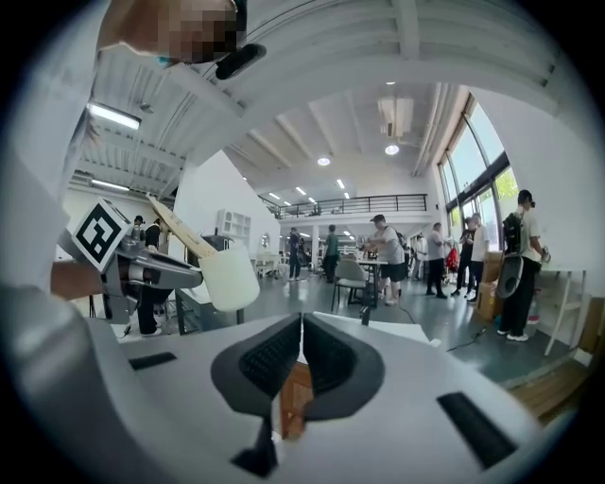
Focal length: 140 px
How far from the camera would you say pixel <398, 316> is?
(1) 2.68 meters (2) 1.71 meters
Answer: 2
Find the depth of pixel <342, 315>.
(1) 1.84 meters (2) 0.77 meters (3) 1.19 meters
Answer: 1
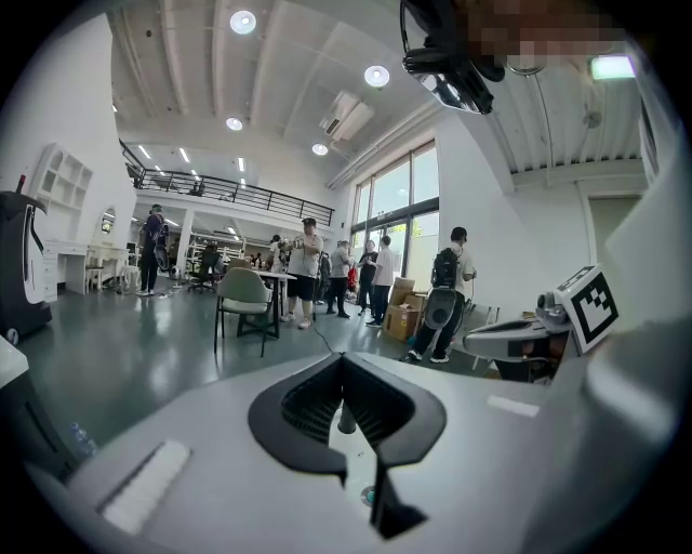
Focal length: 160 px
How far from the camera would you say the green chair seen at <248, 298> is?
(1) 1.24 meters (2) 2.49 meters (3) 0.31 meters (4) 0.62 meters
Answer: 1
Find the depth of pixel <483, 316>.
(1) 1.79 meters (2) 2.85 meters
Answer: 1
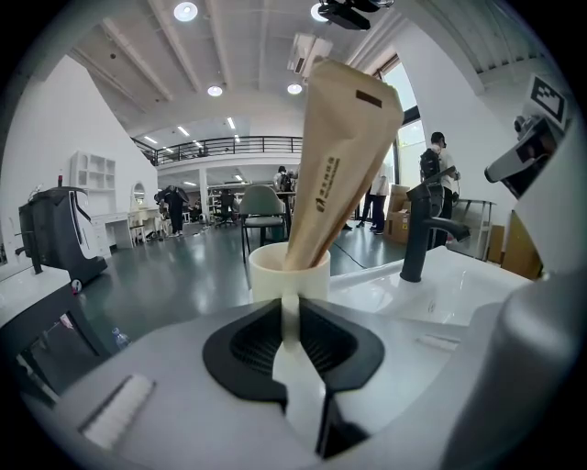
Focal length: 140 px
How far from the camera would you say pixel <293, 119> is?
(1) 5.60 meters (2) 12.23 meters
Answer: 1
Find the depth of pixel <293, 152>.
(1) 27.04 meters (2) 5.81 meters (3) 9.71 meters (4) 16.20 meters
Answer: 2
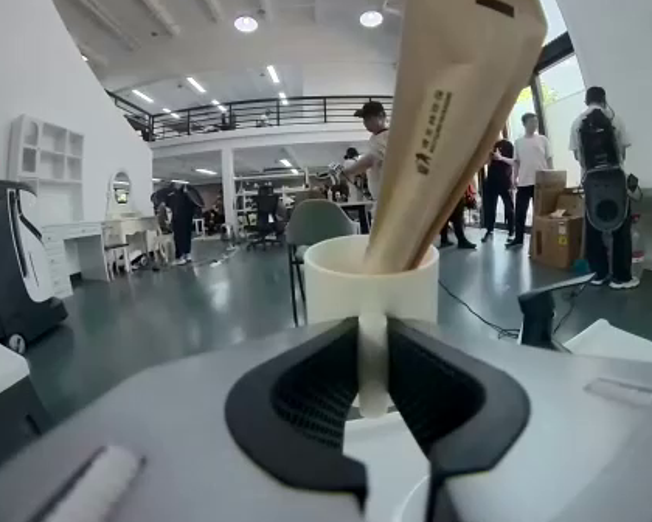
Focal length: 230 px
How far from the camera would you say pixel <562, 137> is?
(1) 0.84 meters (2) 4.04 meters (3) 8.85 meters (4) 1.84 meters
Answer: 4
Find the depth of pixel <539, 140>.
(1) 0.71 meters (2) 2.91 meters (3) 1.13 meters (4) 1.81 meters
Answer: 4
